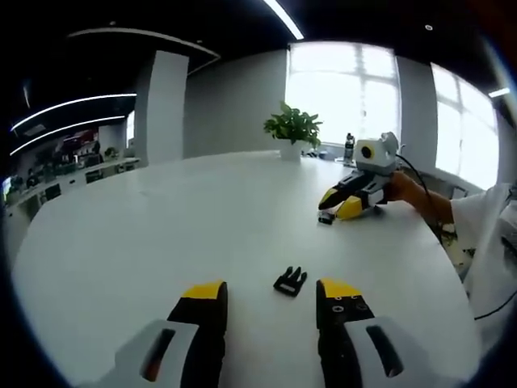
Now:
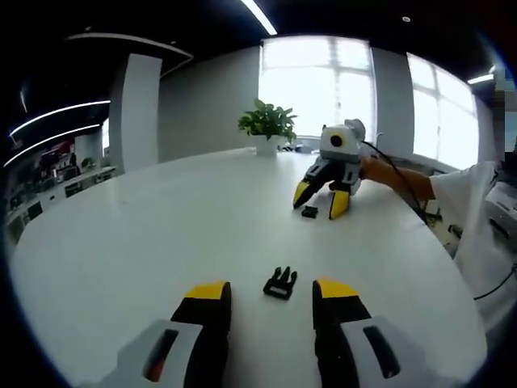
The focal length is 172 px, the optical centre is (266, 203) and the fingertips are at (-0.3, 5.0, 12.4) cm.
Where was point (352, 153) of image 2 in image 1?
[381, 165]
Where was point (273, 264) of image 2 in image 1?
[287, 263]
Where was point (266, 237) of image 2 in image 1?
[284, 238]
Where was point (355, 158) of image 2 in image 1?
[385, 171]
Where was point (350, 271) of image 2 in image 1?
[360, 276]
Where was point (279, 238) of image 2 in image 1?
[296, 241]
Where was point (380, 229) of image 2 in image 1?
[395, 240]
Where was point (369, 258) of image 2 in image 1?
[381, 266]
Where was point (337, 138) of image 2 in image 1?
[367, 149]
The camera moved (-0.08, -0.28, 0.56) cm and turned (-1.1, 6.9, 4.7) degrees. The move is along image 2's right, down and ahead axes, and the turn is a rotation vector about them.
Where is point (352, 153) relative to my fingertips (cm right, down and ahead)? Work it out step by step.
Match in image 1: (381, 165)
Lens distortion: too large to triangulate
Depth ≈ 23.7 cm
Right of the camera ≈ 13.6 cm
Down from the camera ≈ -7.7 cm
Offset = (right, down, depth) - fingertips = (13.6, -7.7, 23.7) - (-0.3, 5.0, 12.4) = (13.9, -12.7, 11.3) cm
Between the fingers? no
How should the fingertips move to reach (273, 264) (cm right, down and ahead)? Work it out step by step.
Match in image 1: (287, 263)
Lens distortion: small
With the camera's turn undone = (287, 263) rotated by (1.1, -6.9, -4.7) degrees = (271, 258)
Disparity in y = 258 - 264 = -6 px, too small to triangulate
Depth ≈ 15.0 cm
Right of the camera ≈ 0.7 cm
Down from the camera ≈ 5.6 cm
Offset = (right, down, depth) - fingertips = (0.7, 5.6, 15.0) - (-0.3, 5.0, 12.4) = (1.0, 0.6, 2.6) cm
Between the fingers? no
